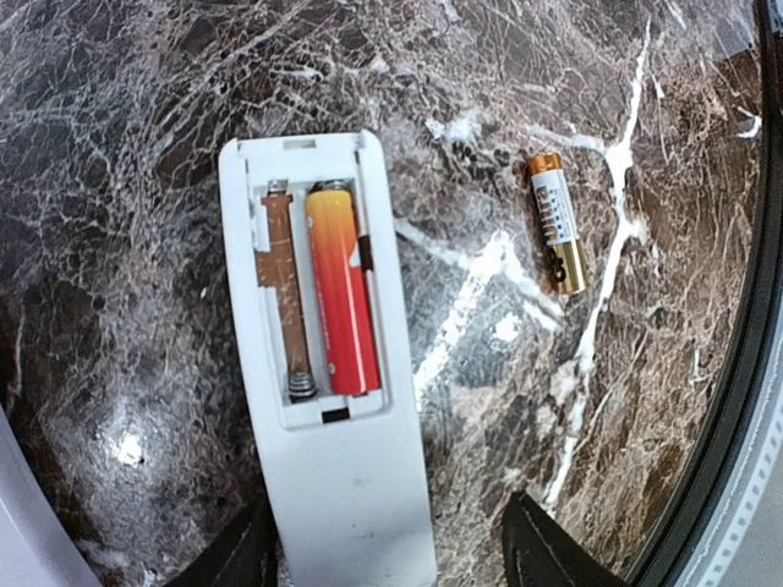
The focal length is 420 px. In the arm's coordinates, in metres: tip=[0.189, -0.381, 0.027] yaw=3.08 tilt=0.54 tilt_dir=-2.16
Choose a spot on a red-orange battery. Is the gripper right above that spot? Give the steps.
Red-orange battery: at (346, 321)
Spot straight below the gripper: (391, 517)
Offset right in the image ~ -0.011 m
Offset up in the image ~ 0.048 m
Image right, in the arm's axes = (cos(yaw), sin(yaw)) = (cos(3.08), sin(3.08)) = (-0.998, 0.062)
Image up, in the arm's axes = (-sin(yaw), cos(yaw)) = (-0.062, -0.998)
Move = offset right * image right + offset up * image up = -0.011 * (-0.998, 0.062) + 0.048 * (-0.062, -0.998) = (0.008, -0.049) m
Goal = tip + move = (0.189, -0.381) + (0.008, -0.049) = (0.197, -0.430) m
Length of the move = sqrt(0.008**2 + (-0.049)**2) = 0.050 m
Lined up (within 0.02 m)? 0.050 >= 0.02, so no
